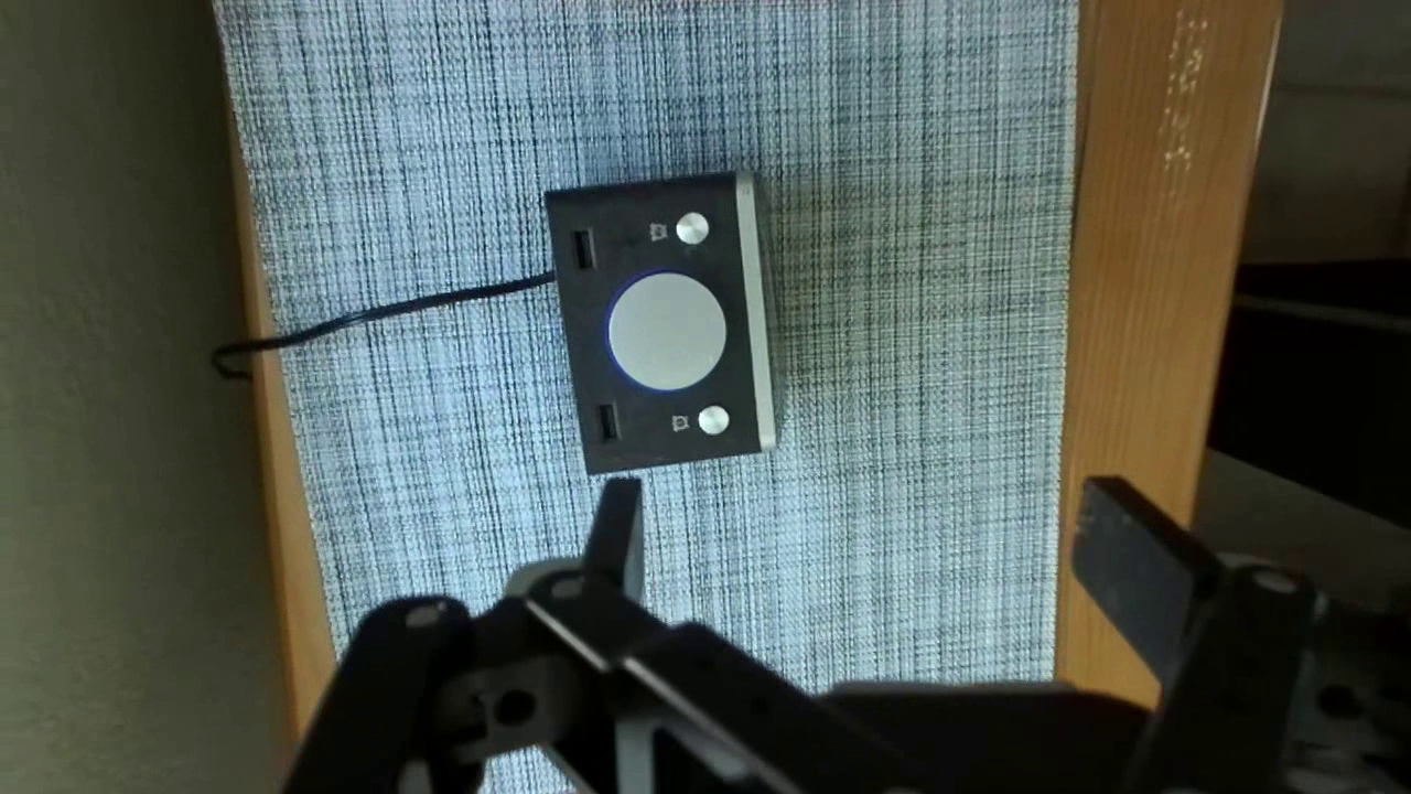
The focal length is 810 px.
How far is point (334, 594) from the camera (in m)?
0.34
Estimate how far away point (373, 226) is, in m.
0.31
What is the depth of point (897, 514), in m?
0.36
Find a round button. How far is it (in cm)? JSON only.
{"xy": [664, 315], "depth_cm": 26.2}
